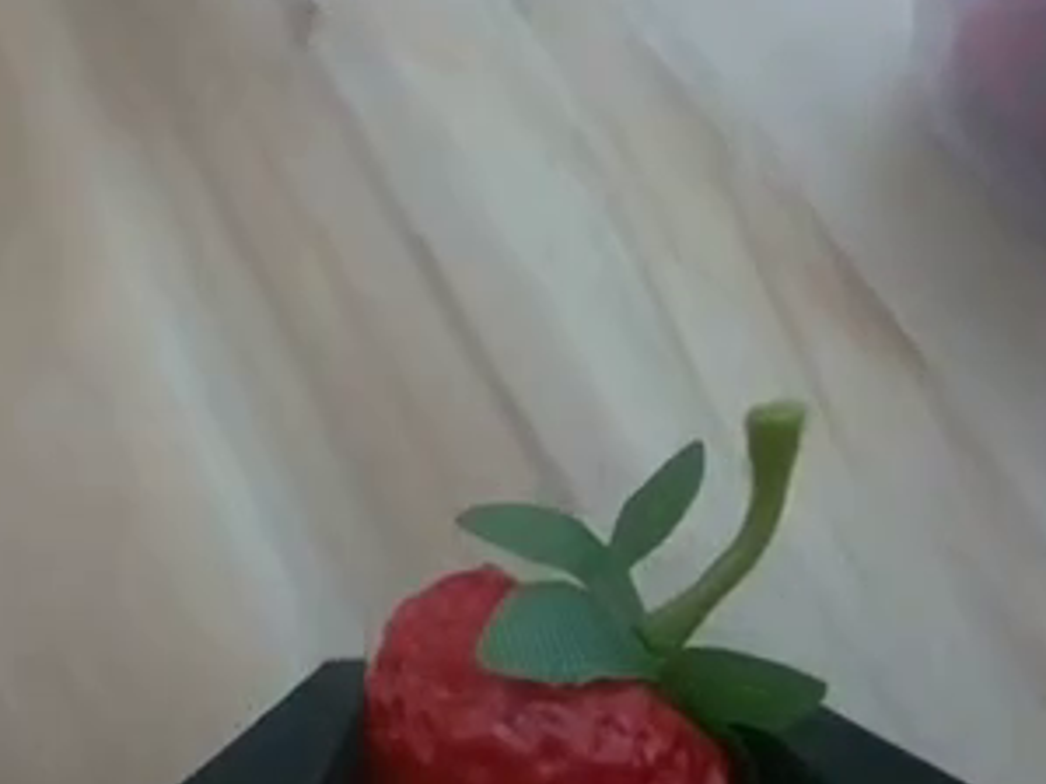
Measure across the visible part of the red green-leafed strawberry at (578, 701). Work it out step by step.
Actual span ≈ 3.7 cm
Edge pixels: (368, 717), (818, 683)
Apparent span = √((818 - 368)² + (717 - 683)²) = 451 px
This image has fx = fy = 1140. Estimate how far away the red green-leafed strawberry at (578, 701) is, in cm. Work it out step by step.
Distance from the camera = focal length × actual span / apparent span = 1140 × 3.7 / 451 = 9.4 cm
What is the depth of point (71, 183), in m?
0.141
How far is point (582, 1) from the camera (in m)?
0.169
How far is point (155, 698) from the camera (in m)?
0.115
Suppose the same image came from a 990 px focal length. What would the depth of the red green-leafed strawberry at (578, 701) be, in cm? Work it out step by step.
Distance from the camera = focal length × actual span / apparent span = 990 × 3.7 / 451 = 8.1 cm
